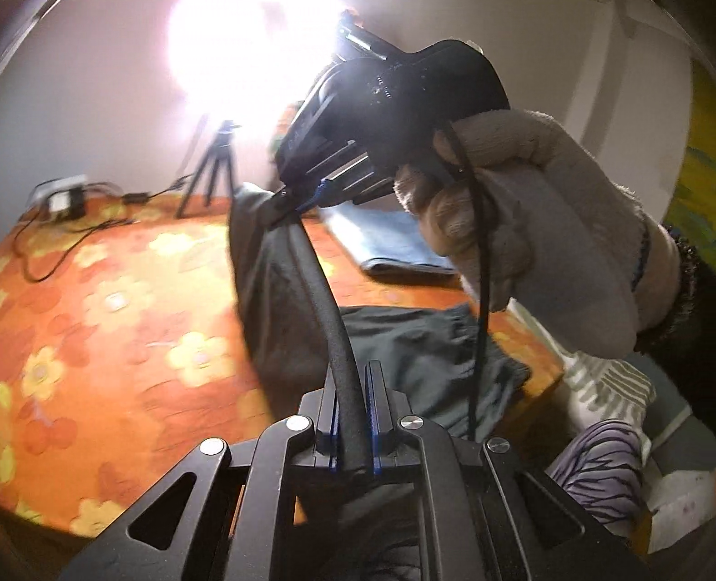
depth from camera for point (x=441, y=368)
about 31.6 cm
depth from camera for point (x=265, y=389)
about 23.8 cm
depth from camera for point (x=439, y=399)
about 28.3 cm
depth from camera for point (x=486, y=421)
about 26.2 cm
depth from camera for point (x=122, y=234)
about 34.9 cm
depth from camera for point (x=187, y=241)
about 40.3 cm
